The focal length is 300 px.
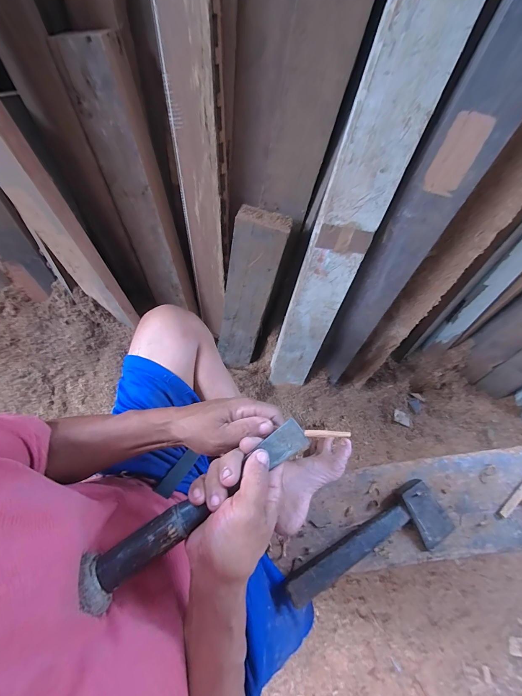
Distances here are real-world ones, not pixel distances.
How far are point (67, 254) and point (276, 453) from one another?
0.732 m

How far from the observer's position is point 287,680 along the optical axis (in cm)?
96.7

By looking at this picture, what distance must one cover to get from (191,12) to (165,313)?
49.7 cm

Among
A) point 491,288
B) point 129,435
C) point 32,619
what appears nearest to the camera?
point 32,619

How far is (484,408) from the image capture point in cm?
121.0

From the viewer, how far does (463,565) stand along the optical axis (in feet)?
3.526

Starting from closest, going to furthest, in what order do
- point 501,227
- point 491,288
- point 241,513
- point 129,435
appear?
point 241,513, point 129,435, point 501,227, point 491,288

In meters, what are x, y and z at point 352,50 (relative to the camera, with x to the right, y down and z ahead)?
(0.154, -0.505, 0.508)

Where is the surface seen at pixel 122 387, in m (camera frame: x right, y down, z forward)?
(-0.242, 0.070, 0.520)

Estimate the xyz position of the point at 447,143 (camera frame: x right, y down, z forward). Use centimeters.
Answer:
(34.0, -37.5, 55.1)

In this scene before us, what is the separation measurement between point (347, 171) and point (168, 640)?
2.362ft

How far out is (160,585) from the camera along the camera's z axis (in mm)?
307

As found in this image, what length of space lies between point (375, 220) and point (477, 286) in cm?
49.4

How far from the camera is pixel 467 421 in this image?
1.195m

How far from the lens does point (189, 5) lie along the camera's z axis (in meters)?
0.490

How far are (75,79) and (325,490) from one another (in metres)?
0.916

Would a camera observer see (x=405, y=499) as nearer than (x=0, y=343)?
Yes

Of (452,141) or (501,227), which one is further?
(501,227)

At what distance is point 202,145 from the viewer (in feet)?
2.053

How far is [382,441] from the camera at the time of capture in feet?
3.626

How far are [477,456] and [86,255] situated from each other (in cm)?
99.6

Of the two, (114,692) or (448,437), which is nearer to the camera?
(114,692)

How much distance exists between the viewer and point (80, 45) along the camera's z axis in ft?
1.662
